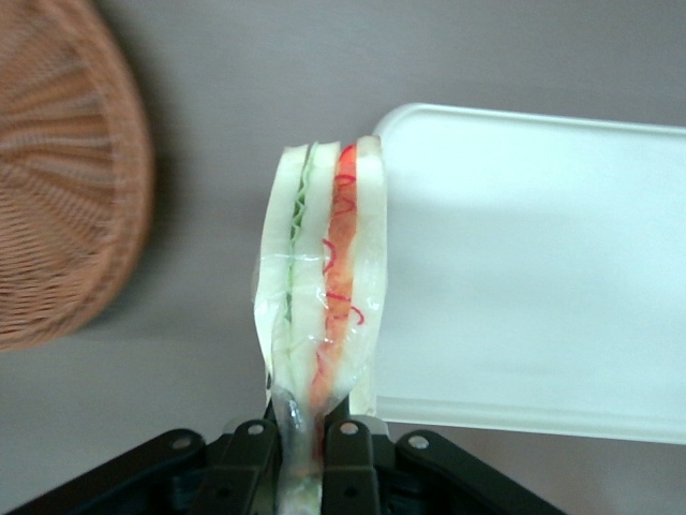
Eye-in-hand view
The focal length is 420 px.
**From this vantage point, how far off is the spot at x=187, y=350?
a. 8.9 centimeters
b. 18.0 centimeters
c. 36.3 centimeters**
c. 36.3 centimeters

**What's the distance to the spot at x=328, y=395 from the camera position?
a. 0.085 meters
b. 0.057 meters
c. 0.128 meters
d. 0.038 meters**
c. 0.128 meters

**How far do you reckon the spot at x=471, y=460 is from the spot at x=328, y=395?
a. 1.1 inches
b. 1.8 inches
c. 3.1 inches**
b. 1.8 inches

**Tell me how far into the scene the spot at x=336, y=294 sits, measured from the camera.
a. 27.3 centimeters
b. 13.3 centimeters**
b. 13.3 centimeters

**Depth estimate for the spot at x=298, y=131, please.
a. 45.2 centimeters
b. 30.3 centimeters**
b. 30.3 centimeters

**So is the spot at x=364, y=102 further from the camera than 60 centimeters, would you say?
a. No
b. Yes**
a. No

